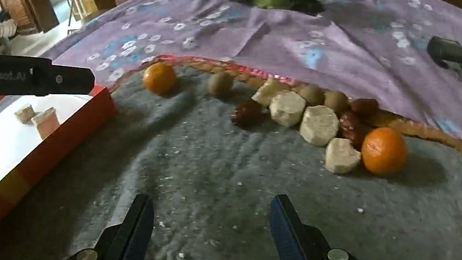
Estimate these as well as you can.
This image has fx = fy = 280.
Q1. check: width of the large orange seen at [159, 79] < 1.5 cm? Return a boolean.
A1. false

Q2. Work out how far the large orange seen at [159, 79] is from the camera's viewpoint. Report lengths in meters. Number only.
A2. 0.282

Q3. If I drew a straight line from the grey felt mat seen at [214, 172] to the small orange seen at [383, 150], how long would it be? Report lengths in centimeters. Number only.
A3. 12.6

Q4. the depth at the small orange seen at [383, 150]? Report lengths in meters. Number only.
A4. 0.164

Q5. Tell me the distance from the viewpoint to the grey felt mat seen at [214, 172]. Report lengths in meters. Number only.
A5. 0.213

